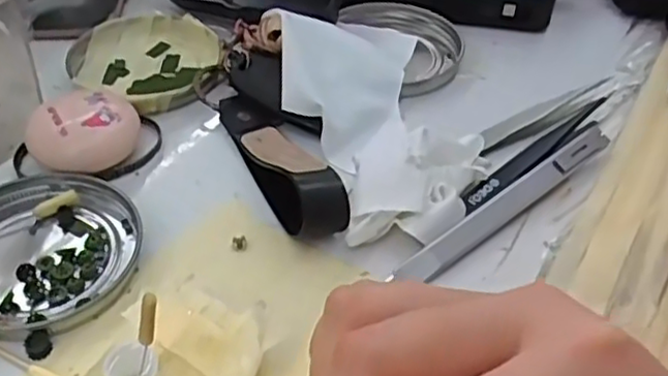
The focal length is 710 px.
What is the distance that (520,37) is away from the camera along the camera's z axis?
41.2 centimetres

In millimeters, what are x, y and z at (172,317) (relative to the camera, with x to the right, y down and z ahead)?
(-50, 40, 219)

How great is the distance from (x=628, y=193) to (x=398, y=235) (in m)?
0.104

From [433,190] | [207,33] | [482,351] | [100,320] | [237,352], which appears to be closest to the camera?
[482,351]

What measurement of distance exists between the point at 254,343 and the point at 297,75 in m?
0.158

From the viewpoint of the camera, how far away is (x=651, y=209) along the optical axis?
0.300 m

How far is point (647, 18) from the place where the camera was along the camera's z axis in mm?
426

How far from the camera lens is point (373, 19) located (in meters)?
0.413

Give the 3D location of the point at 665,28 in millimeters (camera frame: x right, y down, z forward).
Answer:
(188, -91, 412)

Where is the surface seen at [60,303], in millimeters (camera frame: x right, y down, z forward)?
(-102, 43, 261)

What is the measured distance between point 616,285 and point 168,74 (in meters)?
0.238

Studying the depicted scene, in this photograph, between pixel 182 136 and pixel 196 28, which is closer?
pixel 182 136

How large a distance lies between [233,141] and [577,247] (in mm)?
156

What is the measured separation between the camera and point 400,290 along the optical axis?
0.170 metres

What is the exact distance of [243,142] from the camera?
12.70 inches

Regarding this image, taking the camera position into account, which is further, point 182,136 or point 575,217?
point 182,136

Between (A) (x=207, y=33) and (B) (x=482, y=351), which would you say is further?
(A) (x=207, y=33)

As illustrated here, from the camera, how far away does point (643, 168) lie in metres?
0.322

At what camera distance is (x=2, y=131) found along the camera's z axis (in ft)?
1.079

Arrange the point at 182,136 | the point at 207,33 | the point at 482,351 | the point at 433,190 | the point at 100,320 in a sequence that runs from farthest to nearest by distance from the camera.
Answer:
the point at 207,33, the point at 182,136, the point at 433,190, the point at 100,320, the point at 482,351

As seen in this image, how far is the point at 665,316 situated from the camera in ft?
0.870

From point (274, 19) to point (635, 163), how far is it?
183mm

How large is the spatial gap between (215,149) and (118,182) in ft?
0.153
